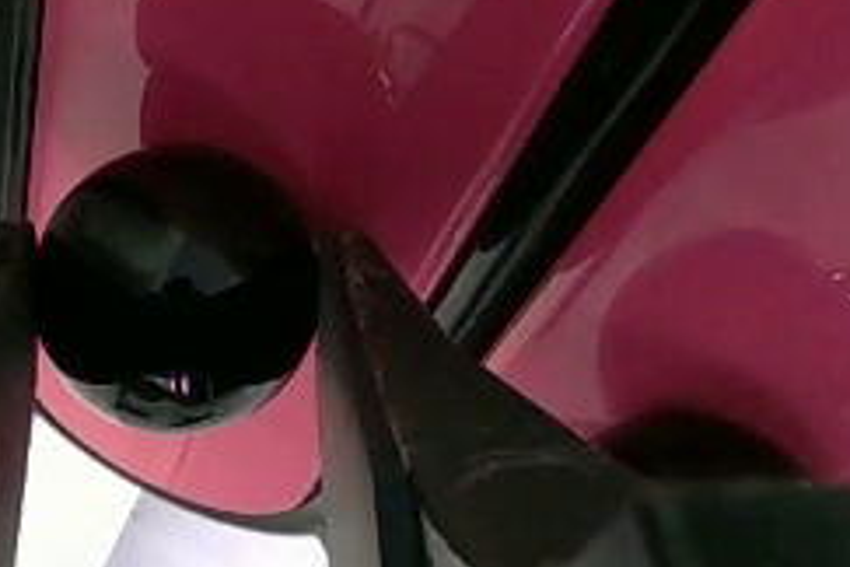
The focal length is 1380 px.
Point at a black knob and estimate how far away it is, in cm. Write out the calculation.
Location: (176, 257)
Edge pixels: (176, 148), (176, 428)
Apparent size = 428 − 148 = 280 px
True size ≈ 2.9 cm
Distance = focal length × true size ÷ apparent size = 1380 × 2.9 ÷ 280 = 14.3 cm
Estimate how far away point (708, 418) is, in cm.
13.7
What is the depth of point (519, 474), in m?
0.08
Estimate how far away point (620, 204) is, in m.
0.13
